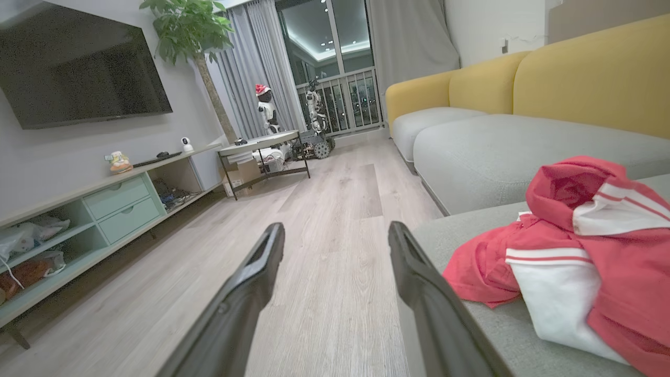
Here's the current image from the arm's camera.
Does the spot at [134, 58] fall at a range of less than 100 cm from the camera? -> no
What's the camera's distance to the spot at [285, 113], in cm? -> 380.4 cm
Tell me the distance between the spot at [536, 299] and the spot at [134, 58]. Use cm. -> 282.9 cm
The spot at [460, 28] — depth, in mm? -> 2828 mm
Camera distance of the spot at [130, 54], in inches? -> 80.5 in
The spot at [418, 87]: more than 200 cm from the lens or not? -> yes
